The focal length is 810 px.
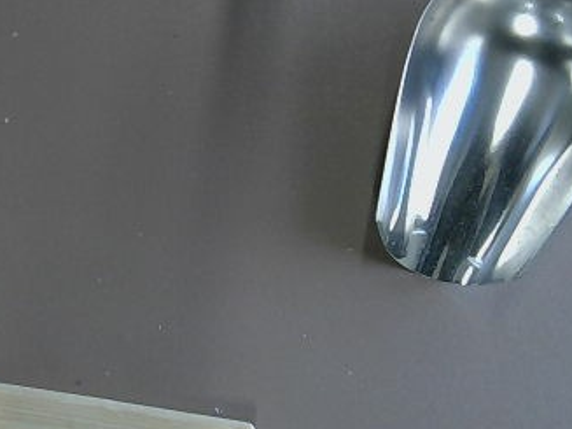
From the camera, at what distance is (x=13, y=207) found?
372mm

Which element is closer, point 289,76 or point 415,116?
point 415,116

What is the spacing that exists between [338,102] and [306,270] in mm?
81

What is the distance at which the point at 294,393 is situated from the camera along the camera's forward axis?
1.217 ft

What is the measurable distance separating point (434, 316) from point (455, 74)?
109 millimetres

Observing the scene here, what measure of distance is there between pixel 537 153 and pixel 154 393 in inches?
7.88

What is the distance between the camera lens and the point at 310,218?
0.379m

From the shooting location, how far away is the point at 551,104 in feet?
1.199

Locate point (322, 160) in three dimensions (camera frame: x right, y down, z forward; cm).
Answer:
(1.7, -2.5, 38.3)

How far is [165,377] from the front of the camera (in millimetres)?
368

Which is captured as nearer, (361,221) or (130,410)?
(130,410)

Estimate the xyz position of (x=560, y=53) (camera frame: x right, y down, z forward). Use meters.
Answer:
(0.119, -0.070, 0.366)

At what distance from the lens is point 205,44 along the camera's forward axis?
0.385 m

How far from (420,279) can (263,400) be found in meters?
0.091

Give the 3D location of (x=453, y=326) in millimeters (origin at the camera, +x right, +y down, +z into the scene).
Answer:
(76, 51, 378)

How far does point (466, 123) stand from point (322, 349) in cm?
11.9

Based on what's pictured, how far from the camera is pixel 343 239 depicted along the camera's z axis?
37.9 cm

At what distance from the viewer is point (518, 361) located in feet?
1.240

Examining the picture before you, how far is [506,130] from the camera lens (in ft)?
1.194

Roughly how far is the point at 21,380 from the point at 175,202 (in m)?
0.109
